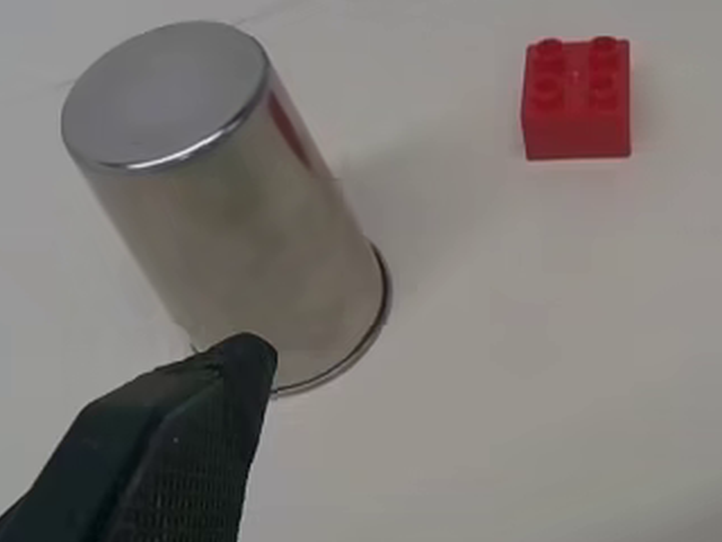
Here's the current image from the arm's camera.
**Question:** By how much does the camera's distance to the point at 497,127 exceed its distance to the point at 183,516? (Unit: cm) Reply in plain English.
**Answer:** The depth gap between the point at 183,516 and the farther point at 497,127 is 20.1 cm.

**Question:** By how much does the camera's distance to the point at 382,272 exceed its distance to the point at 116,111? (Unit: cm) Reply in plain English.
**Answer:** The depth gap between the point at 116,111 and the farther point at 382,272 is 5.4 cm.

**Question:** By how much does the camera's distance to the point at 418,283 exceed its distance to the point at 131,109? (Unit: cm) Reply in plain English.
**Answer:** The depth gap between the point at 131,109 and the farther point at 418,283 is 4.9 cm.

